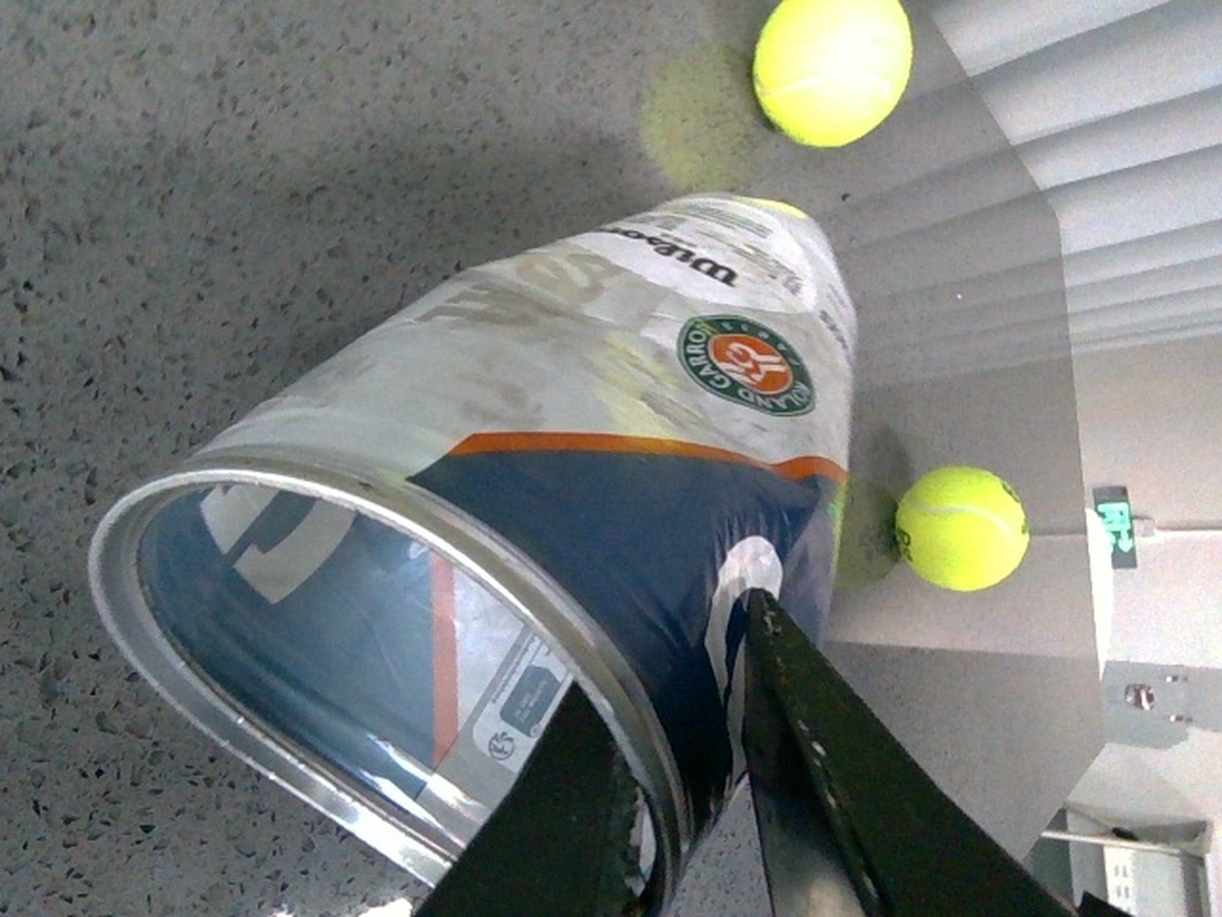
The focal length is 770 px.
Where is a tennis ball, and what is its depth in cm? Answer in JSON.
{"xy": [833, 58], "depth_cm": 31.5}
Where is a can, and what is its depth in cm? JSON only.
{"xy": [524, 497], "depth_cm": 8.3}
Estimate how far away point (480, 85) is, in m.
0.219
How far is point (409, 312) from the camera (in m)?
0.124
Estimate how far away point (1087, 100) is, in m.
0.651
